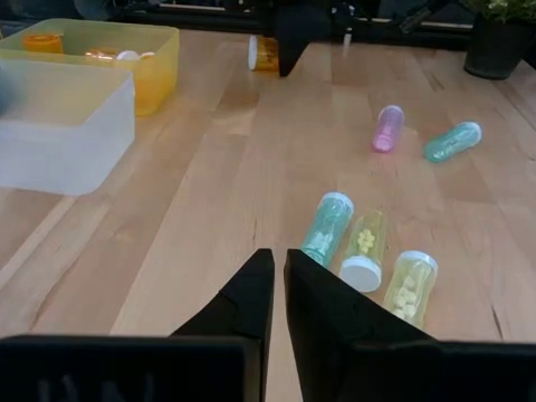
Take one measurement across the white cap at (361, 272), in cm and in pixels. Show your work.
True size ≈ 2.7 cm
Edge pixels: (344, 261), (378, 284)
Apparent size = √((378 − 344)² + (284 − 261)²) = 41 px
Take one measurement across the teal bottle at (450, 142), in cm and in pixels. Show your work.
True size ≈ 6.3 cm
Edge pixels: (425, 155), (480, 128)
Apparent size = √((480 − 425)² + (155 − 128)²) = 61 px
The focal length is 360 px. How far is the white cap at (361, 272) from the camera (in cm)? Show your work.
Depth = focal length × true size ÷ apparent size = 360 × 2.7 ÷ 41 = 23.7 cm
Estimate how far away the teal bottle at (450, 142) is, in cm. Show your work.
Depth = focal length × true size ÷ apparent size = 360 × 6.3 ÷ 61 = 37.2 cm
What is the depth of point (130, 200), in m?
0.318
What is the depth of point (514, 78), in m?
0.576
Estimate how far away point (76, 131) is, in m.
0.283
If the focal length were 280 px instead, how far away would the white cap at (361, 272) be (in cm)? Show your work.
Depth = focal length × true size ÷ apparent size = 280 × 2.7 ÷ 41 = 18.4 cm
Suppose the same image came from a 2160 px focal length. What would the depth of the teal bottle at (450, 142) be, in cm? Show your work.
Depth = focal length × true size ÷ apparent size = 2160 × 6.3 ÷ 61 = 223.1 cm
